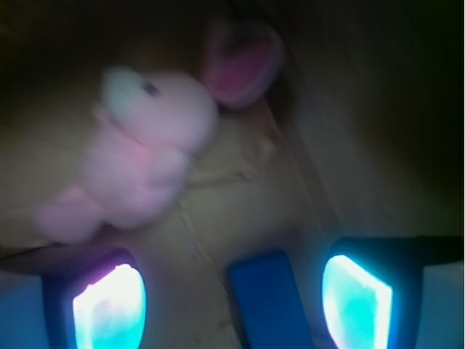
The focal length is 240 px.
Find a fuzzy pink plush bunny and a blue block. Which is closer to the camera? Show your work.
Fuzzy pink plush bunny: pixel (157, 118), depth ≈ 8.8 cm
Blue block: pixel (262, 280), depth ≈ 11.9 cm
Depths: 8.8 < 11.9
Closer: fuzzy pink plush bunny
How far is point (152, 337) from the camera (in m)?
0.124
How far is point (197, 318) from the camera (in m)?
0.131
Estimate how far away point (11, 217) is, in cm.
10.9
